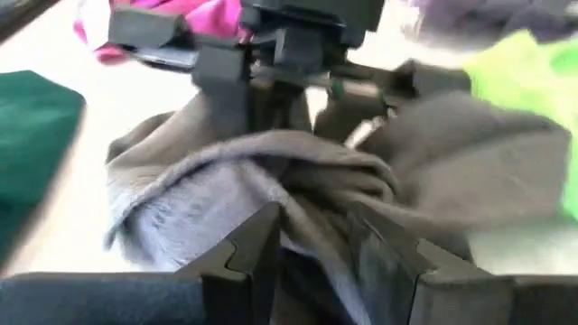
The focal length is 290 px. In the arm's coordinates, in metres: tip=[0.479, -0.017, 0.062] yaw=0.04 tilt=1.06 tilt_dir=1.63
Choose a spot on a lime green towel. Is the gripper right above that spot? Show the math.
Lime green towel: at (522, 72)
Spot straight below the gripper: (318, 218)
Offset right in the image ≈ 0.127 m
Offset up in the image ≈ 0.097 m
Image right, in the arm's axes = (cos(yaw), sin(yaw)) = (cos(0.04), sin(0.04)) = (0.999, 0.040)
Image up, in the arm's axes = (-sin(yaw), cos(yaw)) = (-0.040, 0.999)
Move = offset right * image right + offset up * image up = 0.127 * (0.999, 0.040) + 0.097 * (-0.040, 0.999) = (0.123, 0.102) m
Goal = tip + move = (0.479, -0.017) + (0.123, 0.102) = (0.602, 0.085) m
Distance to move = sqrt(0.123^2 + 0.102^2) = 0.160 m
Lined up (within 0.02 m)? 0.160 >= 0.02, so no
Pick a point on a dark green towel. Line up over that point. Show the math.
Dark green towel: at (41, 105)
Spot straight below the gripper: (318, 218)
Offset right in the image ≈ -0.203 m
Offset up in the image ≈ 0.121 m
Image right, in the arm's axes = (cos(yaw), sin(yaw)) = (cos(0.04), sin(0.04)) = (0.999, 0.040)
Image up, in the arm's axes = (-sin(yaw), cos(yaw)) = (-0.040, 0.999)
Move = offset right * image right + offset up * image up = -0.203 * (0.999, 0.040) + 0.121 * (-0.040, 0.999) = (-0.208, 0.113) m
Goal = tip + move = (0.479, -0.017) + (-0.208, 0.113) = (0.271, 0.096) m
Distance to move = sqrt((-0.208)^2 + 0.113^2) = 0.237 m
Lined up to begin with (within 0.02 m)? 0.237 >= 0.02, so no
